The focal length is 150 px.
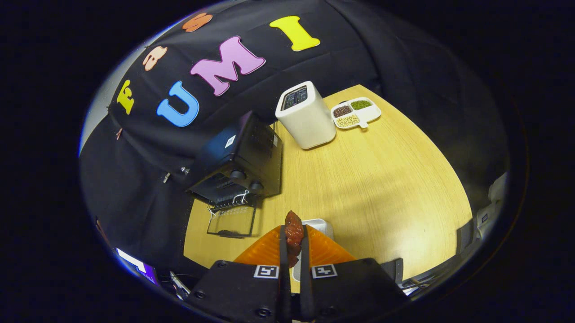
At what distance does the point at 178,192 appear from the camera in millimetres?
976

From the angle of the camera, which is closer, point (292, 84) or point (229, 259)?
point (229, 259)

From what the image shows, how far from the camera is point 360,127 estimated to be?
0.389 meters

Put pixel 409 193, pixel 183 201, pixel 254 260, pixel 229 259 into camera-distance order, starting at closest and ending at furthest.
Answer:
pixel 254 260 < pixel 409 193 < pixel 229 259 < pixel 183 201

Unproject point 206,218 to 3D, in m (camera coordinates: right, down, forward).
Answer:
(-0.397, 0.275, 0.567)

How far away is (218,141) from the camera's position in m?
0.433

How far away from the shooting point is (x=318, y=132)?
1.282 feet

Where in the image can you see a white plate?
[320,224]

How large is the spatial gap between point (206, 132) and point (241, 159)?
735 millimetres

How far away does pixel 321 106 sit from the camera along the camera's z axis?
354 mm

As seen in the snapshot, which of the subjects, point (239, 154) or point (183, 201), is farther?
point (183, 201)

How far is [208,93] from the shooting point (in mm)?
641

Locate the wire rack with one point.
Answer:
(229,201)

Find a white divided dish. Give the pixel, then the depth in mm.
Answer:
(356,112), 411 mm

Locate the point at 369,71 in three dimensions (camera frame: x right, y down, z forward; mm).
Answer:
(453, -646, 587)

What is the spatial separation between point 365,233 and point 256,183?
0.918 ft

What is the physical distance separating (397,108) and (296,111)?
83.6 cm

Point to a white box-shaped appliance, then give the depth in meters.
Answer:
(305, 115), 0.349 meters

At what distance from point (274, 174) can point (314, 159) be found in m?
0.126

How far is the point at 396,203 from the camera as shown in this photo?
0.221 metres

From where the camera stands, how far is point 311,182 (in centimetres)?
37.3

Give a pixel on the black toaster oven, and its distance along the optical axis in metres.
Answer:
(241, 161), 0.305 metres

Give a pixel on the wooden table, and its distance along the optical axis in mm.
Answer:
[381,179], 270 mm
